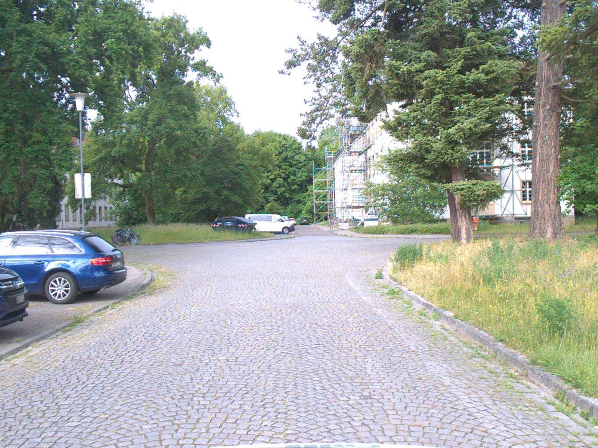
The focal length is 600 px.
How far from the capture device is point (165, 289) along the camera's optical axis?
14.9m

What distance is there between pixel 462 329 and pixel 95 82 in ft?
85.6

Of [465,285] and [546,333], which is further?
[465,285]

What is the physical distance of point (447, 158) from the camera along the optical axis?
1925 centimetres

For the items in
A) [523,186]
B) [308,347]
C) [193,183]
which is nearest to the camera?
[308,347]

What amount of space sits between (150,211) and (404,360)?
59.6m

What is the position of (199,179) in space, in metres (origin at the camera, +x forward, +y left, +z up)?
(64.98, 10.70, 4.55)

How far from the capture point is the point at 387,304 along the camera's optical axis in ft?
36.3

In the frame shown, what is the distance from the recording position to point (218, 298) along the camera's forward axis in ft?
40.9

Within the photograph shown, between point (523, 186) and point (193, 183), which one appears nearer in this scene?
point (523, 186)

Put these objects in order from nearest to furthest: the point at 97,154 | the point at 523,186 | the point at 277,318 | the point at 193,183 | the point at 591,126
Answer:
the point at 277,318 → the point at 591,126 → the point at 523,186 → the point at 97,154 → the point at 193,183

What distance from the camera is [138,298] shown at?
1324 centimetres

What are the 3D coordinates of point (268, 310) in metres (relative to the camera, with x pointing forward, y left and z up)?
(10.19, 0.52, -1.39)

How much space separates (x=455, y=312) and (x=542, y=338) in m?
2.82

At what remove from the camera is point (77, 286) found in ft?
41.0

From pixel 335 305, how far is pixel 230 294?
3.11 m

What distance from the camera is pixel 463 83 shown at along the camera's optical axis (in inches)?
749

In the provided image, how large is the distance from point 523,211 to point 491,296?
4890cm

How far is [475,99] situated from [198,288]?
35.6 feet

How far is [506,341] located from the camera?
23.4ft

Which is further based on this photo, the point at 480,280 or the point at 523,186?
the point at 523,186

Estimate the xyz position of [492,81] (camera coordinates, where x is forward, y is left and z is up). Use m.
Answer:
(19.19, -6.17, 4.32)

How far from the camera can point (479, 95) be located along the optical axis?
65.3 feet
